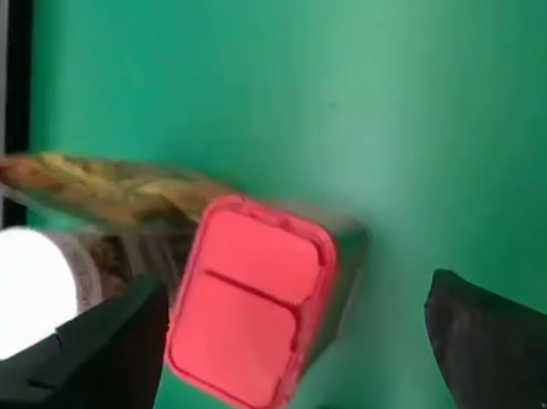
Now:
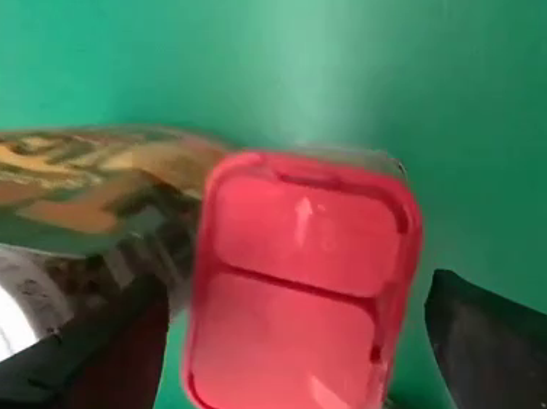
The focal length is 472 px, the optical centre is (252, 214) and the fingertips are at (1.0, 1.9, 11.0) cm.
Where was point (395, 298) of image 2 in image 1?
[311, 310]
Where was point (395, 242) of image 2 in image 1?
[316, 271]
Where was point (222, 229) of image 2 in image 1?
[207, 243]
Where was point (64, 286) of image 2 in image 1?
[99, 264]
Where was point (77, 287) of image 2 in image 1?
[106, 267]
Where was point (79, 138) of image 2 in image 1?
[124, 167]
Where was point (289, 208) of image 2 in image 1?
[252, 236]
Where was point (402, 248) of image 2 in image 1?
[320, 276]
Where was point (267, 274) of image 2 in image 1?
[231, 278]
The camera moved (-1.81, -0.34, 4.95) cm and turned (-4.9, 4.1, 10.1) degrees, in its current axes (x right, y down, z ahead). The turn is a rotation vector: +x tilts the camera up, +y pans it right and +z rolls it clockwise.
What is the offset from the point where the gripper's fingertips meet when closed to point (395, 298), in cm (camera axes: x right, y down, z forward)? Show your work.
Match in image 1: (311, 310)
Lens distortion: small
With the camera's turn undone = (311, 310) rotated by (4.9, -4.1, -10.1) degrees = (289, 260)
Disparity in x = 289 - 395 = -106 px
Pixels from centre = 289 - 252 = 37 px
Depth = (focal length · move right - pixels from centre · move ahead) / disparity = (472 · (-1.81) - 37 · 4.95) / (-106) = (-854.32 - 183.15) / (-106) = -1037.47 / (-106) = 9.8 cm
Right of the camera = (x - centre x) · depth / focal length = (395 - 252) · 9.8 / 472 = 3.0 cm
Down from the camera = (y - centre y) · depth / focal length = (298 - 214) · 9.8 / 472 = 1.7 cm
Offset = (right, down, depth) - fingertips = (3.0, 1.7, 9.8) - (1.0, 1.9, 11.0) = (2.0, -0.2, -1.2) cm
Between the fingers? yes
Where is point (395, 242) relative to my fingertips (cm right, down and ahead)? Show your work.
Match in image 1: (316, 271)
Lens distortion: small
With the camera's turn undone = (316, 271) rotated by (4.9, -4.1, -10.1) degrees = (287, 221)
Disparity in x = 287 - 395 = -108 px
Pixels from centre = 287 - 252 = 35 px
Depth = (focal length · move right - pixels from centre · move ahead) / disparity = (472 · (-1.81) - 35 · 4.95) / (-108) = (-854.32 - 173.25) / (-108) = -1027.57 / (-108) = 9.5 cm
Right of the camera = (x - centre x) · depth / focal length = (395 - 252) · 9.5 / 472 = 2.9 cm
Down from the camera = (y - centre y) · depth / focal length = (242 - 214) · 9.5 / 472 = 0.6 cm
Offset = (right, down, depth) - fingertips = (2.9, 0.6, 9.5) - (1.0, 1.9, 11.0) = (1.9, -1.3, -1.5) cm
Between the fingers? maybe
